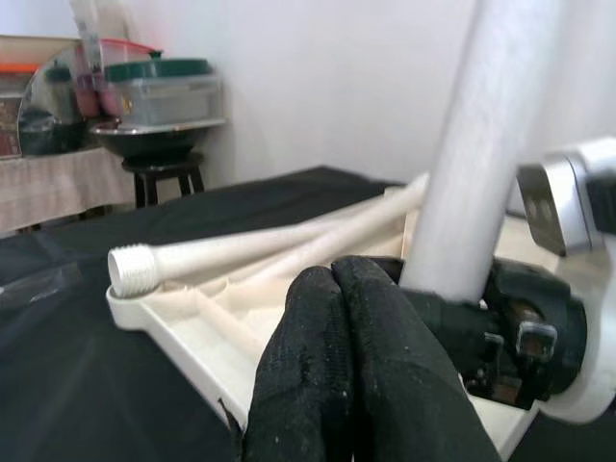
In this photo, of the point at (439, 180) and the point at (340, 284), the one closer to the camera is the point at (340, 284).
The point at (147, 187) is farther from the camera than the point at (525, 135) by 102.6 centimetres.
In this image, the depth of the point at (517, 130) is roughly 16.0 centimetres.
The distance between the camera and the point at (555, 234) comes out to 16.1 centimetres.
The camera sees the point at (247, 241) at a depth of 52.3 centimetres.
From the point at (147, 187) to the point at (340, 284) it is 121.8 centimetres.
